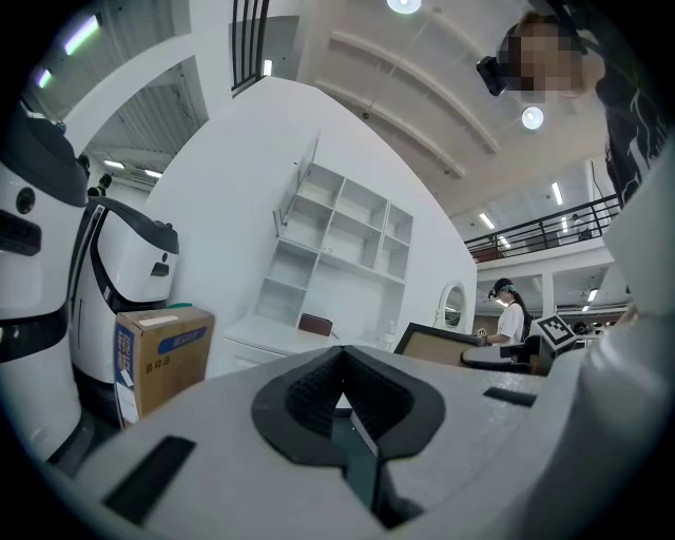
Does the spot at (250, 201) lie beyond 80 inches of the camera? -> nope
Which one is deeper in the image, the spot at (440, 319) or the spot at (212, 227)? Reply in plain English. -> The spot at (440, 319) is more distant.
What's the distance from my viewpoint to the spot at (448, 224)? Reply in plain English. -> Roughly 76.2 inches from the viewpoint.
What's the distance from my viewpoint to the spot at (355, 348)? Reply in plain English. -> That's 4.0 inches.
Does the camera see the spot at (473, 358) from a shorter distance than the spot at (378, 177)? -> yep
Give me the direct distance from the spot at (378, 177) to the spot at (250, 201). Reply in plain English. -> About 51.6 inches, straight-line.
